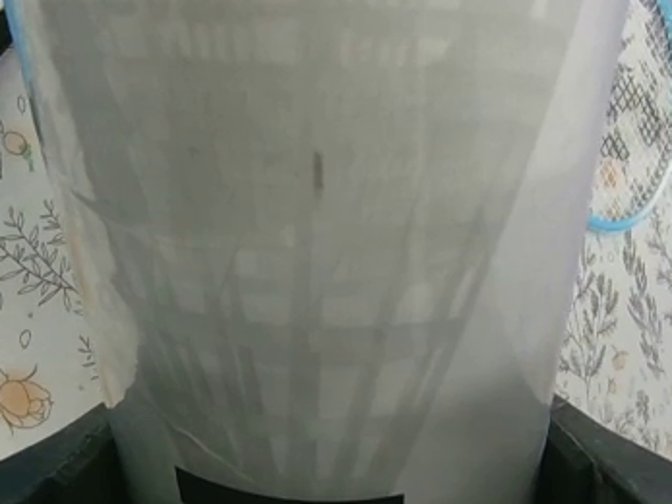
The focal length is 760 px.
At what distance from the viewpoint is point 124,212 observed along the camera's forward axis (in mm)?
74

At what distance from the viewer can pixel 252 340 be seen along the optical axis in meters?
0.076

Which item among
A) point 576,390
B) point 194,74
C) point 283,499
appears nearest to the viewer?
point 194,74

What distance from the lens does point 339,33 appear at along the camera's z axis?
62 millimetres

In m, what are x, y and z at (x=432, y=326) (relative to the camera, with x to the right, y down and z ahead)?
(0.010, 0.008, 0.077)

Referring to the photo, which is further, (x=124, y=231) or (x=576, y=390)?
(x=576, y=390)

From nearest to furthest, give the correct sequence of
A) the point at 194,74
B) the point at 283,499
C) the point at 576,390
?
the point at 194,74 → the point at 283,499 → the point at 576,390

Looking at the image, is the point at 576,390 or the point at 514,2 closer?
the point at 514,2

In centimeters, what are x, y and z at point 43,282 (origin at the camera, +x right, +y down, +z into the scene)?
(-10.4, 1.1, 26.9)

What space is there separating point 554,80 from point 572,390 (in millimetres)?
421

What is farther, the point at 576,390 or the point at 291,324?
the point at 576,390

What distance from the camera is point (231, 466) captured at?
8.5 cm

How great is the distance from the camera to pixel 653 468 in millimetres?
91

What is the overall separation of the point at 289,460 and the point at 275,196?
1.22 inches

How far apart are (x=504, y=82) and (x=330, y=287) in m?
0.025

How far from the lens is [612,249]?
1.672 feet

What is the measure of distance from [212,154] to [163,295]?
1.7cm

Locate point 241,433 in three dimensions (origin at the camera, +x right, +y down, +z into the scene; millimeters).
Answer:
(-10, 20, 82)

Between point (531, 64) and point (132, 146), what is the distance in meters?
0.037

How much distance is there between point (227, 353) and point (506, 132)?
35 millimetres

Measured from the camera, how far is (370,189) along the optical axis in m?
0.069

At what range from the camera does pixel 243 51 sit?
0.206 ft

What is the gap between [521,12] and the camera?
67mm
